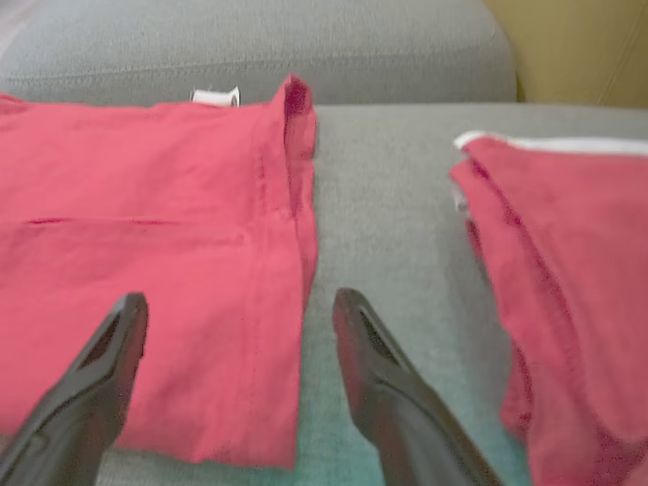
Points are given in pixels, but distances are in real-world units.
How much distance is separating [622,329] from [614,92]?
1.214 ft

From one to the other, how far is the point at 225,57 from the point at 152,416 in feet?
1.271

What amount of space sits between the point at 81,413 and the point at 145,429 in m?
0.052

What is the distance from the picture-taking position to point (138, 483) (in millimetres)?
113

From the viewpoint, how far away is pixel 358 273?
6.90 inches

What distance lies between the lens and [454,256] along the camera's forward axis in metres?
0.186

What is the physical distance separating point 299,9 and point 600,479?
0.463 metres

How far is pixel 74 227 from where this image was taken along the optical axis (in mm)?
169

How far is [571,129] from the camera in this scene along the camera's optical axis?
28.7cm

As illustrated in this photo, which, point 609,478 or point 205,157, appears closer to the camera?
point 609,478

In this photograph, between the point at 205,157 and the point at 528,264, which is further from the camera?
the point at 205,157

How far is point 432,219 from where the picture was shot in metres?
0.202

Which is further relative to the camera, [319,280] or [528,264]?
[319,280]

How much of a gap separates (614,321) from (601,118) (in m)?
0.235

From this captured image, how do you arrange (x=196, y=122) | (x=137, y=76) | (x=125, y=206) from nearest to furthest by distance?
1. (x=125, y=206)
2. (x=196, y=122)
3. (x=137, y=76)

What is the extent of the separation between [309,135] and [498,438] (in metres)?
0.163

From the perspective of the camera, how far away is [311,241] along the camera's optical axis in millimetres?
178

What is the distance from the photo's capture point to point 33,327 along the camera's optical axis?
0.449 ft

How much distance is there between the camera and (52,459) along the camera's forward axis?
0.058m

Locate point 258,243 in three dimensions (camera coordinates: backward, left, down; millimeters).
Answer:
(-167, 24, 0)

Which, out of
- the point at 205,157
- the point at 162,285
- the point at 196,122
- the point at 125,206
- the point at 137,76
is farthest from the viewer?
the point at 137,76

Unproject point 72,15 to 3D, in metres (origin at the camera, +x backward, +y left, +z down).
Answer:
(-0.469, 0.271, -0.250)

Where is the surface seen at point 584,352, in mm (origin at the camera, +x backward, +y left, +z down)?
(-105, -53, 23)
